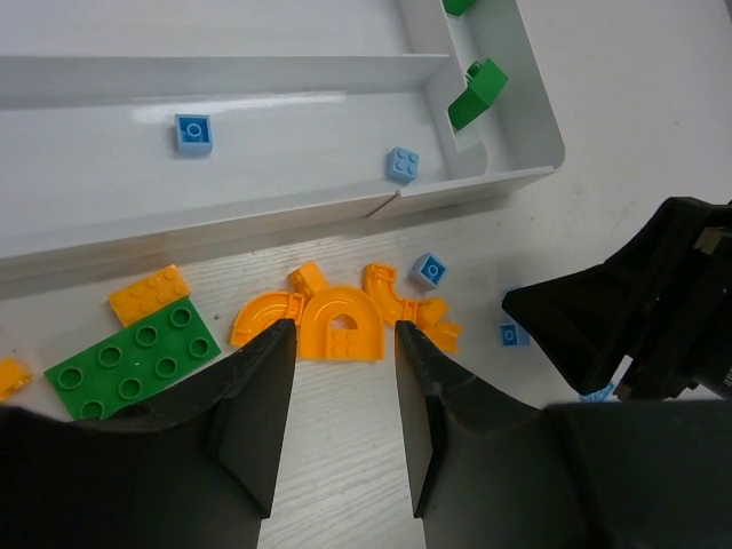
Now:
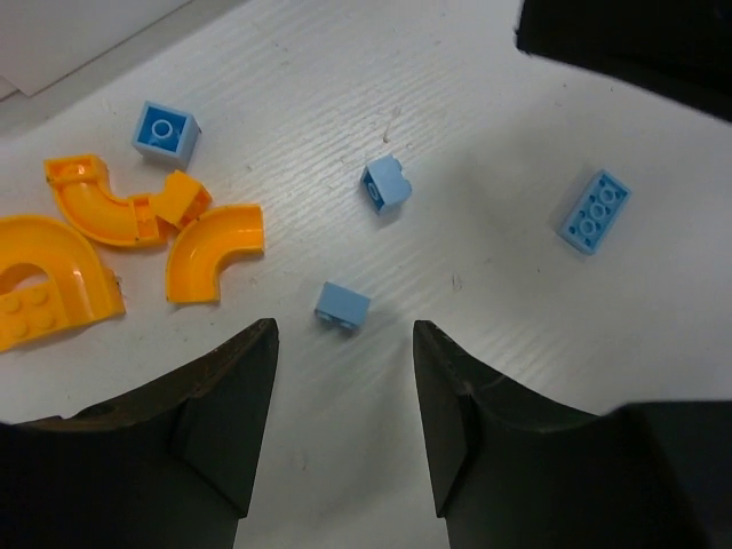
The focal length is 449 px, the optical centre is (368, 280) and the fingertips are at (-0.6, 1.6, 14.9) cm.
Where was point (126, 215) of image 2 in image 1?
[400, 308]
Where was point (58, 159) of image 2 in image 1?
[380, 264]
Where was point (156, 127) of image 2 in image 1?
[430, 268]
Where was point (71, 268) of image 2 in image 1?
[370, 327]
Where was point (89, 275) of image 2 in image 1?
[378, 335]
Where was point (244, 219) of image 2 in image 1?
[451, 331]
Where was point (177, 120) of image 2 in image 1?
[440, 268]
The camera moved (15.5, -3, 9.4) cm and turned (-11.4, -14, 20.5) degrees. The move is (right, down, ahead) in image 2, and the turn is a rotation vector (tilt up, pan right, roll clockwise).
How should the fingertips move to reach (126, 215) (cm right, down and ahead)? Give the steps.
Same point in image 1: (400, 308)
Lens distortion: small
Corrected for the turn = (400, 308) rotated by (11.4, 14, -20.5) degrees = (505, 185)
Disparity in x = 505 - 126 = 379 px
Pixels from centre = 505 - 368 = 137 px
Depth = (focal length * move right - pixels from centre * move ahead) / disparity = (449 * 15.5 - 137 * 9.4) / 379 = (6959.5 - 1287.8) / 379 = 5671.7 / 379 = 15.0 cm
Right of the camera = (x - centre x) * depth / focal length = (126 - 368) * 15.0 / 449 = -8.1 cm
Down from the camera = (y - centre y) * depth / focal length = (215 - 280) * 15.0 / 449 = -2.2 cm
From the fingertips = (right, down, depth) - fingertips = (-8.1, -2.2, 15.0) - (-0.6, 1.6, 14.9) = (-7.5, -3.8, 0.1) cm
Is that point where the fingertips would close? no
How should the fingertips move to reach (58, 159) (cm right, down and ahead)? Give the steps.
Same point in image 1: (380, 264)
Lens distortion: small
Corrected for the turn = (380, 264) rotated by (11.4, 14, -20.5) degrees = (469, 148)
Disparity in x = 469 - 58 = 411 px
Pixels from centre = 469 - 368 = 101 px
Depth = (focal length * move right - pixels from centre * move ahead) / disparity = (449 * 15.5 - 101 * 9.4) / 411 = (6959.5 - 949.4) / 411 = 6010.1 / 411 = 14.6 cm
Right of the camera = (x - centre x) * depth / focal length = (58 - 368) * 14.6 / 449 = -10.1 cm
Down from the camera = (y - centre y) * depth / focal length = (159 - 280) * 14.6 / 449 = -3.9 cm
From the fingertips = (right, down, depth) - fingertips = (-10.1, -3.9, 14.6) - (-0.6, 1.6, 14.9) = (-9.5, -5.5, -0.3) cm
Is that point where the fingertips would close? no
